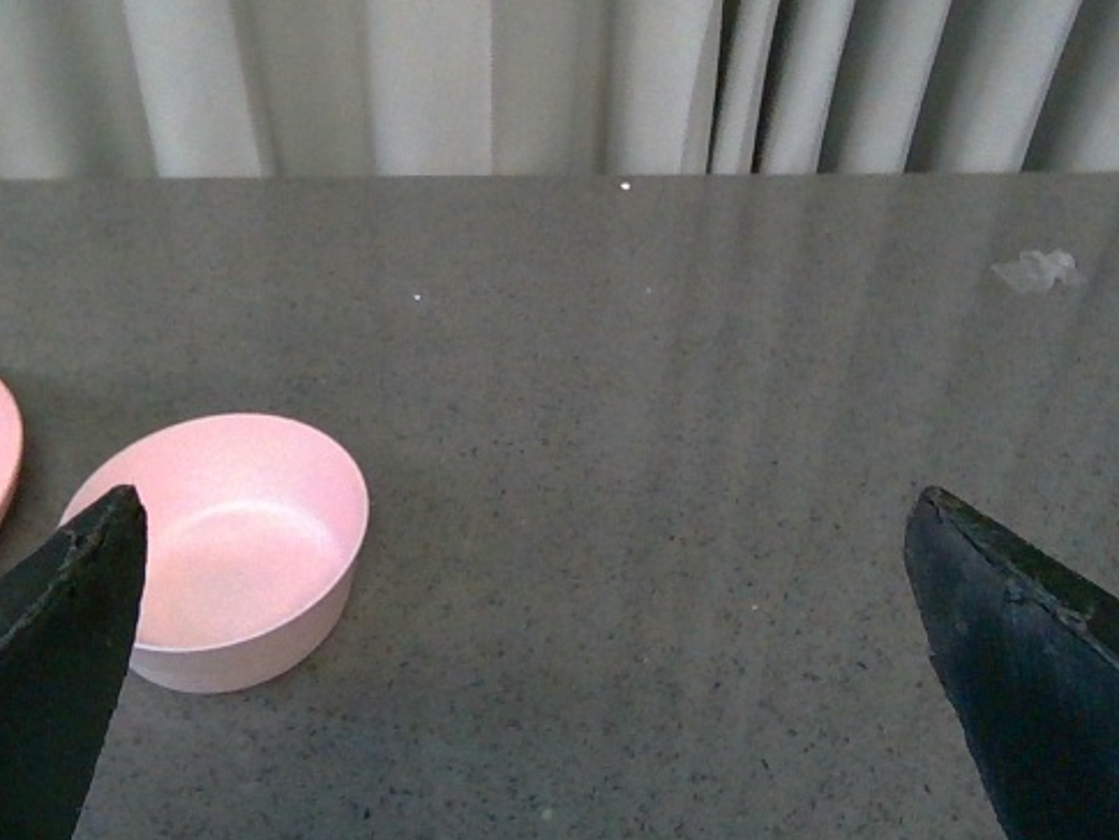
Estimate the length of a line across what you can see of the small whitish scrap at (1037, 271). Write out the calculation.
Real span ≈ 5.5 cm
Opposite edges: (995, 271), (1078, 271)
Span in the image = 1078 − 995 = 83 px
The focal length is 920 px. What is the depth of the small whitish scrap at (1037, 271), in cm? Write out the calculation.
Depth = focal length × real span / span in the image = 920 × 5.5 / 83 = 61.0 cm
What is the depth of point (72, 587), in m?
0.083
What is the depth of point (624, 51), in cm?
66.9
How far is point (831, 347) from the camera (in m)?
0.527
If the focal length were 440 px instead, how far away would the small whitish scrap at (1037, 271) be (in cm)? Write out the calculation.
Depth = focal length × real span / span in the image = 440 × 5.5 / 83 = 29.2 cm
